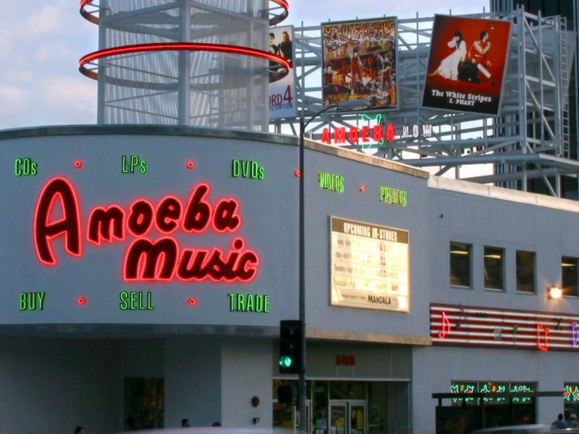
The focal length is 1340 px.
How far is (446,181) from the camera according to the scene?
1689 inches

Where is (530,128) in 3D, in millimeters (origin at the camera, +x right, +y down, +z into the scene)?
(11934, -4430, 67407)

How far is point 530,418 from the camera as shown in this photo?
4555 cm

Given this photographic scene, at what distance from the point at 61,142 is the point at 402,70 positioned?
2358cm

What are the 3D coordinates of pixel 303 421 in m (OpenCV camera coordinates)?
(0.33, 5.05, 33.28)

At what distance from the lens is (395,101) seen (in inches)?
2113

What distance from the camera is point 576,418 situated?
155 feet

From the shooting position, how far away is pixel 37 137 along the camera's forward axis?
3419 cm

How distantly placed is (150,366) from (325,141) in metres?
21.1

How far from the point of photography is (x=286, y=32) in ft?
187

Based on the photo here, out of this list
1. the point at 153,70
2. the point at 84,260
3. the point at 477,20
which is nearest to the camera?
the point at 84,260

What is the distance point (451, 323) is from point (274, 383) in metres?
7.78

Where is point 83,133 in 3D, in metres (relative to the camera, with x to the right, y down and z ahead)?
(-5.25, -2.13, 33.95)

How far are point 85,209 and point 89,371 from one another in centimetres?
565

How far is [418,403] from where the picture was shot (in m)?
41.0

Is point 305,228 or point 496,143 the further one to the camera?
point 496,143

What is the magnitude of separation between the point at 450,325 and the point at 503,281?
360cm

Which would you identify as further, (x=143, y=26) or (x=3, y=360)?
(x=143, y=26)

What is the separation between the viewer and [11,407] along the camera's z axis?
3500 centimetres

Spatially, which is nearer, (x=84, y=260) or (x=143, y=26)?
(x=84, y=260)

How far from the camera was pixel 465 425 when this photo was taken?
141ft

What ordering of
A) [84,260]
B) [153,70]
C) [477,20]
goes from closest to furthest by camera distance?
[84,260] → [153,70] → [477,20]

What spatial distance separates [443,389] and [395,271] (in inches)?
182
